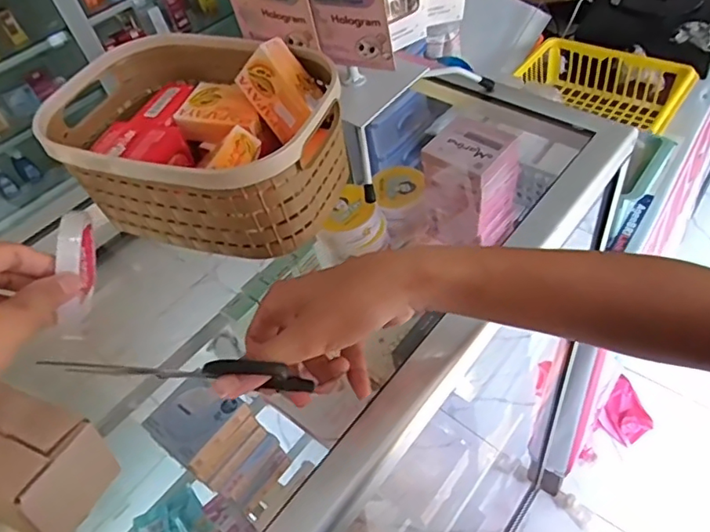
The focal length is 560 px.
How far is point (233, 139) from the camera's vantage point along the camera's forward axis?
17.88 inches

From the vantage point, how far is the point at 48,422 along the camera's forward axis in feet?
1.09

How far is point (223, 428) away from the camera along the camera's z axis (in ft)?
1.57

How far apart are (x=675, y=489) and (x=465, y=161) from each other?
1.08 metres

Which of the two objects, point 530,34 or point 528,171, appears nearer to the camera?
point 528,171

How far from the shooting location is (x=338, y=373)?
34.3 cm

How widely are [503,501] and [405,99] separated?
2.853 feet

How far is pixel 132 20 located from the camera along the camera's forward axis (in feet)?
6.03

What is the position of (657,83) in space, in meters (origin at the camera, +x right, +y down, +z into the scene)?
(0.490, -0.296, 0.851)

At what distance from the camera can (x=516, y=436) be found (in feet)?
4.20

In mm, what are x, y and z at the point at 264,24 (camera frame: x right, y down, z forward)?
(-72, -196, 461)

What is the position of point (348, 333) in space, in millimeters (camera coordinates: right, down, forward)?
(-3, 36, 301)

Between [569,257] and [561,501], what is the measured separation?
113.5cm

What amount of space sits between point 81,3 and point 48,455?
1.67 metres

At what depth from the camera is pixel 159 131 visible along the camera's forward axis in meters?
0.48

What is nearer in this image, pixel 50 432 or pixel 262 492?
pixel 50 432

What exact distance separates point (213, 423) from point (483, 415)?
0.98 metres

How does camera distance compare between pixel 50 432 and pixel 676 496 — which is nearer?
pixel 50 432

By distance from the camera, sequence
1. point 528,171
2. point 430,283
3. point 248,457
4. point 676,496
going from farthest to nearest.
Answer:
1. point 676,496
2. point 528,171
3. point 248,457
4. point 430,283

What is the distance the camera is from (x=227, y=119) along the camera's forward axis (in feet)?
1.59

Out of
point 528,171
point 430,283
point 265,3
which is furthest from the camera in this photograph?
point 528,171

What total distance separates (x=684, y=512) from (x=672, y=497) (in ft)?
0.12

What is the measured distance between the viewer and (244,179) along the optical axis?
38.2cm
